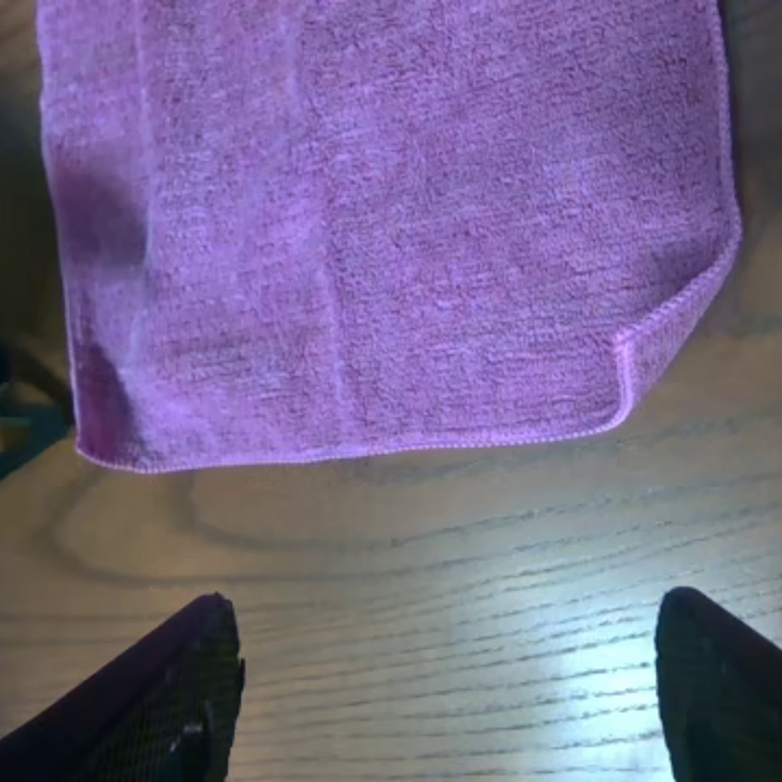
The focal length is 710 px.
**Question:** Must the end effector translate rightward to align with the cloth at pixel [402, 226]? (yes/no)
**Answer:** No.

